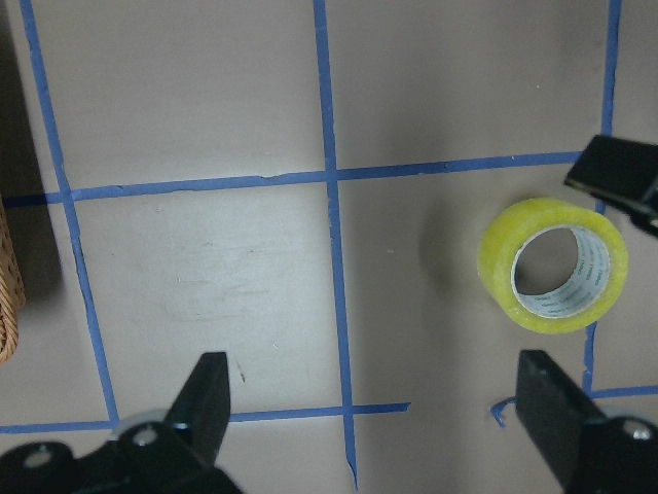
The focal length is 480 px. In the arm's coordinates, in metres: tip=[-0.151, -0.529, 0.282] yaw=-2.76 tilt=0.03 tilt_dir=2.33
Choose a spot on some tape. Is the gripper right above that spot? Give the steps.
Tape: at (553, 265)
Where the gripper would land: (353, 214)
Gap right in the picture ≈ 0.188 m
Gap up in the picture ≈ -0.052 m
Picture right, in the arm's axes = (cos(yaw), sin(yaw)) = (cos(-2.76), sin(-2.76)) = (-0.928, -0.372)
Picture up, in the arm's axes = (-sin(yaw), cos(yaw)) = (0.372, -0.928)
Move = gap right × picture right + gap up × picture up = 0.188 × (-0.928, -0.372) + (-0.052) × (0.372, -0.928) = (-0.194, -0.022) m
Goal = tip + move = (-0.151, -0.529) + (-0.194, -0.022) = (-0.345, -0.551) m
Length of the move = √((-0.194)² + (-0.022)²) = 0.195 m
Lined up (within 0.02 m)? 0.195 ≥ 0.02, so no
